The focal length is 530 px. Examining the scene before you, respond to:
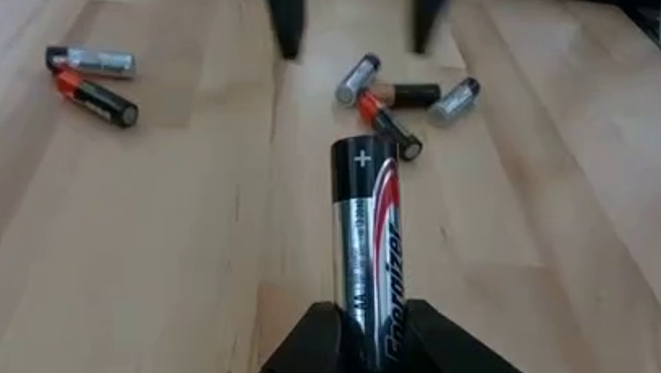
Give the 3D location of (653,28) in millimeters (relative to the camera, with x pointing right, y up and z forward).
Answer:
(296, 144, 498)

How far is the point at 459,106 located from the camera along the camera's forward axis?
0.335 metres

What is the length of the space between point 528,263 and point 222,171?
0.517 ft

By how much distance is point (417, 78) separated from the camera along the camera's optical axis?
371 millimetres

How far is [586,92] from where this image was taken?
392mm

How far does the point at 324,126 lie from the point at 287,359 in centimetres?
24.6

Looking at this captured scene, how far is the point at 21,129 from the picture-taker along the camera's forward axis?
0.896 ft

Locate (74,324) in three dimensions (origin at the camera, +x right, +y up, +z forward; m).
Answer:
(-0.097, -0.052, 0.193)

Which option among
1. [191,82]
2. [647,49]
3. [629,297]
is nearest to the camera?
[629,297]

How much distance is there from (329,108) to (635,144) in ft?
0.662

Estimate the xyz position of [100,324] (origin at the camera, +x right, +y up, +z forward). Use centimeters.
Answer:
(-8.7, -5.2, 19.4)

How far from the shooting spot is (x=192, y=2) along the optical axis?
1.356 ft

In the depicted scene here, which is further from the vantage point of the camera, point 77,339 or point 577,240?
point 577,240

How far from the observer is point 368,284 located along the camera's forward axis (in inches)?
4.06

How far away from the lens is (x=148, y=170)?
264 millimetres

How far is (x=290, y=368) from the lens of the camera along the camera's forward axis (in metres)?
0.072

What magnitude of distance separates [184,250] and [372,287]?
144 mm

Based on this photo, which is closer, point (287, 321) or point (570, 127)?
point (287, 321)

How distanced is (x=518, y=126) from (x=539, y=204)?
7.5 cm

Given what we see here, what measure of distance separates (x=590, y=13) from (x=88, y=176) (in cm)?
47.0

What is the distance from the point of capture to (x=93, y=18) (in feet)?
1.221

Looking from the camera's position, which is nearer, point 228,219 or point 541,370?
point 541,370

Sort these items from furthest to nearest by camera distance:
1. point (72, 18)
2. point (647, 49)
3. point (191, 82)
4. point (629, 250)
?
point (647, 49)
point (72, 18)
point (191, 82)
point (629, 250)
